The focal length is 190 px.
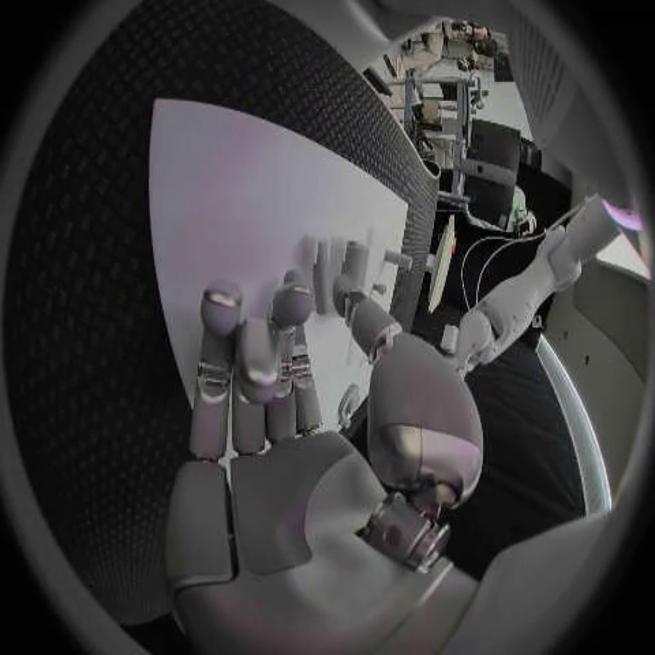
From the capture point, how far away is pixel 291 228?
0.437 ft

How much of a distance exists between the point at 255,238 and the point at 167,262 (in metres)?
0.06

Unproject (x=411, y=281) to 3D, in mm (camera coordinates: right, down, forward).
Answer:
(254, -103, 486)

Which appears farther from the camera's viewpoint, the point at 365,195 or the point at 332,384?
the point at 332,384

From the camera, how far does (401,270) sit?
0.38 meters

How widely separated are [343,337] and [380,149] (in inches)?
8.42

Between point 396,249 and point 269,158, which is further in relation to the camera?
point 396,249

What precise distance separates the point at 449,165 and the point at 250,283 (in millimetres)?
2065

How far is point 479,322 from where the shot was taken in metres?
0.32

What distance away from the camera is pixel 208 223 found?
87 mm

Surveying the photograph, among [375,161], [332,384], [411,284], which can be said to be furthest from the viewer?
[411,284]

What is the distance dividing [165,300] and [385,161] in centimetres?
28.2

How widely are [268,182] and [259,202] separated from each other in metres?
0.01

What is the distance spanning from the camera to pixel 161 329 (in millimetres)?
85

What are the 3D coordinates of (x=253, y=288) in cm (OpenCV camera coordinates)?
(-5.0, -2.2, 12.5)

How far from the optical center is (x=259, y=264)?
0.403 feet

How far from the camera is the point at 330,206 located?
156mm

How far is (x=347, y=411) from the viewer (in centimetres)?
32.7

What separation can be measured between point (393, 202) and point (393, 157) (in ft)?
0.19

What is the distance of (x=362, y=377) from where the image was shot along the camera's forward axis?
1.200 feet

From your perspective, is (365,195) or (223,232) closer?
(223,232)

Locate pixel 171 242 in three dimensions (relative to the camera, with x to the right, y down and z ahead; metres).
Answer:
(-0.081, -0.036, 0.074)

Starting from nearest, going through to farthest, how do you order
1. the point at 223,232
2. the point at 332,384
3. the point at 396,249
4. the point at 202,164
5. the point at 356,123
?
1. the point at 202,164
2. the point at 223,232
3. the point at 356,123
4. the point at 332,384
5. the point at 396,249
